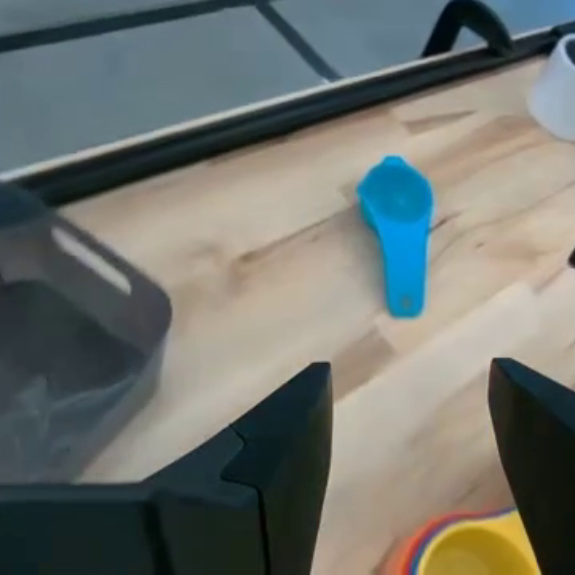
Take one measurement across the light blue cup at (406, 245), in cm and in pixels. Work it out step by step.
Real size ≈ 13.5 cm
Edge pixels: (387, 157), (421, 311)
Size in the image = √((421 - 387)² + (311 - 157)²) = 158 px
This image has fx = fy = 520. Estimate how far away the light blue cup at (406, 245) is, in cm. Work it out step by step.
Distance = focal length × real size / size in the image = 520 × 13.5 / 158 = 44.4 cm
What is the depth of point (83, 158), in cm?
37.9
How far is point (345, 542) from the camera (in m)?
0.309
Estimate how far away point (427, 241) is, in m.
0.462
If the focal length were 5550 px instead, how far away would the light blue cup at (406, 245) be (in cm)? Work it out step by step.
Distance = focal length × real size / size in the image = 5550 × 13.5 / 158 = 474.2 cm
